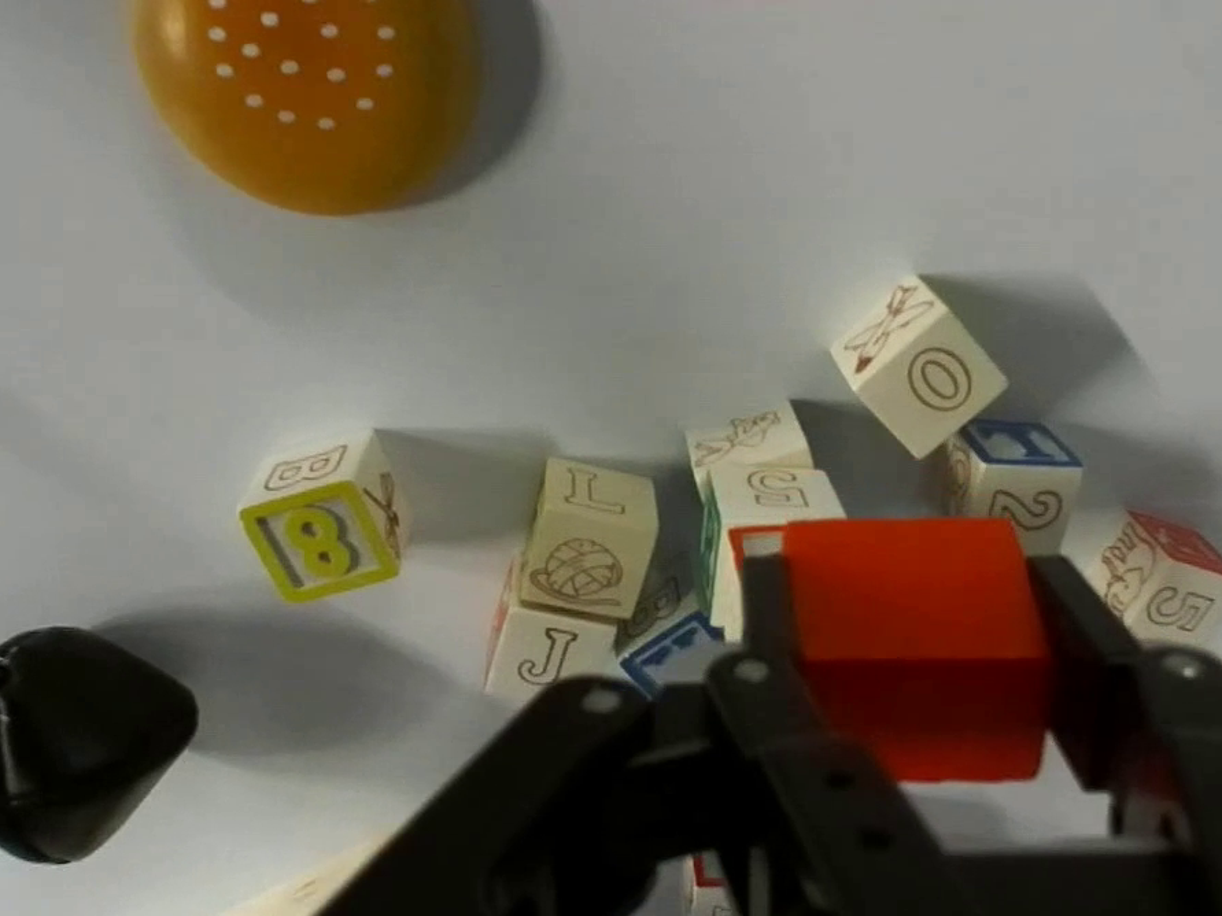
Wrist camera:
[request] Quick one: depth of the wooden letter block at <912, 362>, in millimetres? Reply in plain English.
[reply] I'd estimate 255 millimeters.
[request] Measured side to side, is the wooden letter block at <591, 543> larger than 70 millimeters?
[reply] no
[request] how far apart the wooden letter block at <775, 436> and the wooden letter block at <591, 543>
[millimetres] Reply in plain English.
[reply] Roughly 57 millimeters in a straight line.
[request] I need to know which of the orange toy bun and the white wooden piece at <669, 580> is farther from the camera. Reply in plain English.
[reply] I'd go with the white wooden piece.
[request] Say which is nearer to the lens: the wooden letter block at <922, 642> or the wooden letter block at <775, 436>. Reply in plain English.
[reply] Should be the wooden letter block at <922, 642>.
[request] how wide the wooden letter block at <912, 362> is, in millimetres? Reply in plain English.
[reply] Roughly 38 millimeters.
